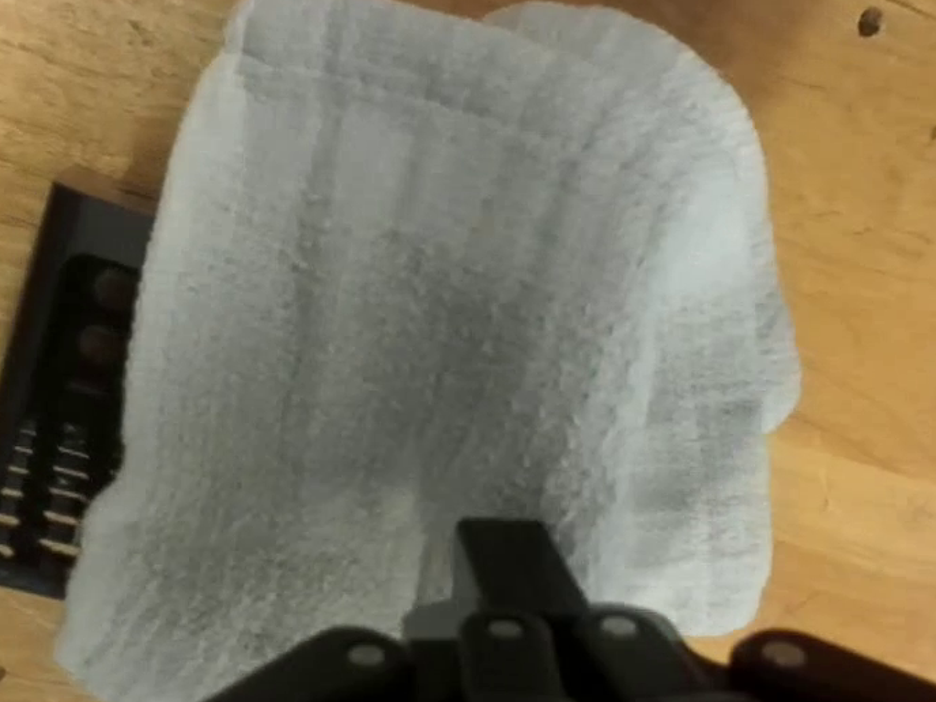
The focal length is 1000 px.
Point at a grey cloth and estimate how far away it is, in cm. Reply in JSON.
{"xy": [461, 331], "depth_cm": 17.0}
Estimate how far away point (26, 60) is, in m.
0.291
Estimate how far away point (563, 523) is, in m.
0.168
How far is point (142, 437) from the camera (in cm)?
18.2
